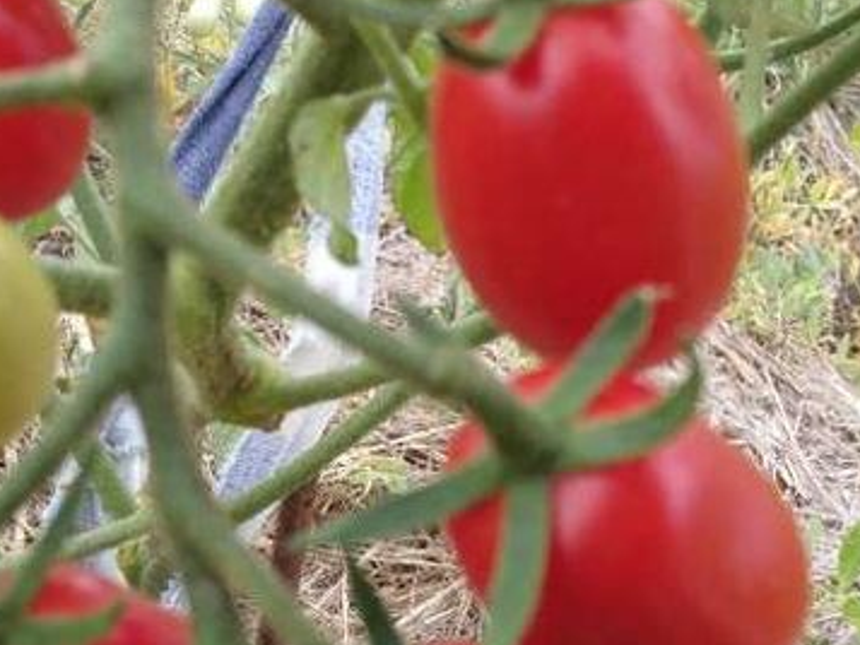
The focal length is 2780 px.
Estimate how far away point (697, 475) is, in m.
0.265
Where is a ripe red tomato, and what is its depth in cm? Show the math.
Pixel: (596, 174)
Endpoints: (572, 347), (601, 6)
Apparent span = √((601 − 572)² + (347 − 6)²) = 342 px
Physical span ≈ 3.2 cm
Distance from the camera = focal length × physical span ÷ apparent span = 2780 × 3.2 ÷ 342 = 26.0 cm
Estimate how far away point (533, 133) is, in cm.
25.8
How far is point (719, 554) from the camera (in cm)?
26.4
